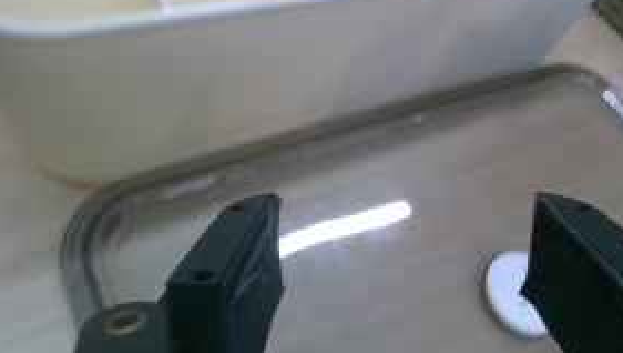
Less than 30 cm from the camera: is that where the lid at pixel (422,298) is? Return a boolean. True
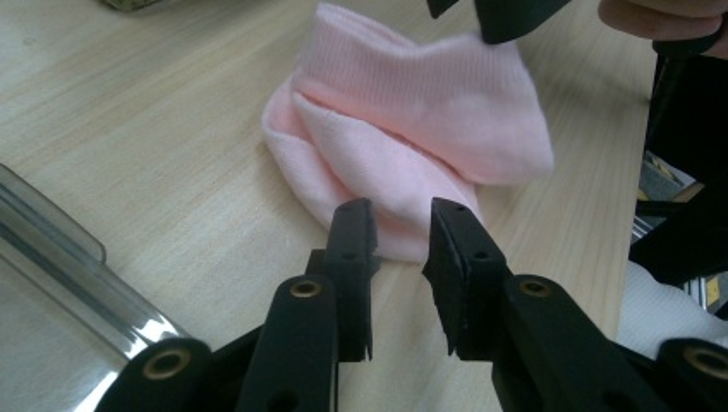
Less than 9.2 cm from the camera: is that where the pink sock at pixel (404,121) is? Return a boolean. False
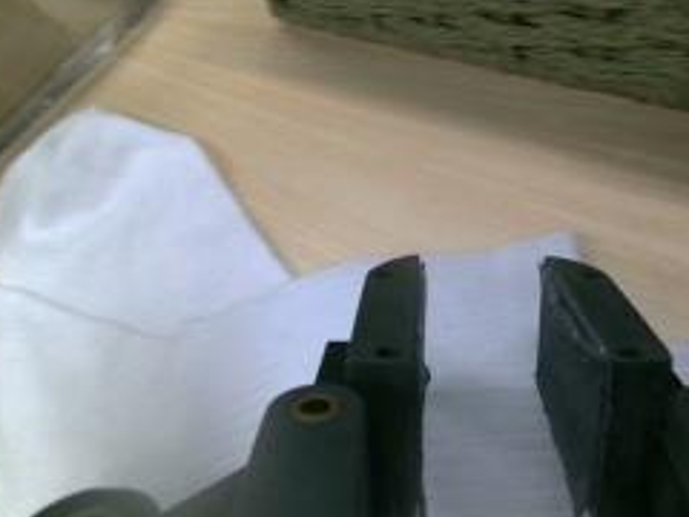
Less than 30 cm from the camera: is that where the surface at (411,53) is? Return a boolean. True
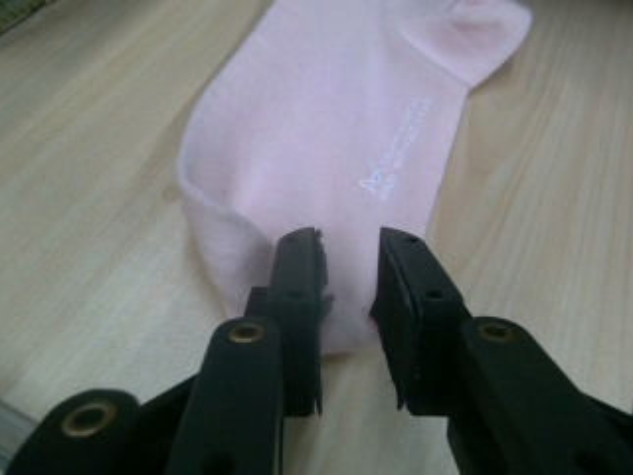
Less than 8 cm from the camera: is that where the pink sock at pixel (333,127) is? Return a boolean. False
